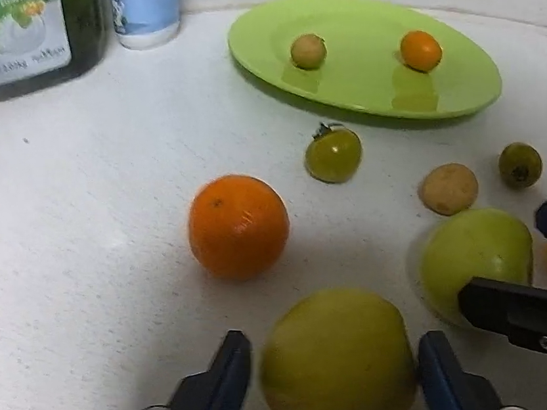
In a photo editor, should I drag the tan round fruit @ <446, 190> right or left to bring it horizontally closer to the green tomato @ <333, 154>?
1. right
2. left
2.
Would it be wrong to deny that the green dish-soap bottle @ <34, 44> is to the left of the green tomato @ <333, 154>, from the camera's perspective?
1. yes
2. no
1.
If the arm reached for the image centre instead of the green dish-soap bottle @ <34, 44>, which way would it be off from the green dish-soap bottle @ <34, 44>, left or right?
1. right
2. left
1.
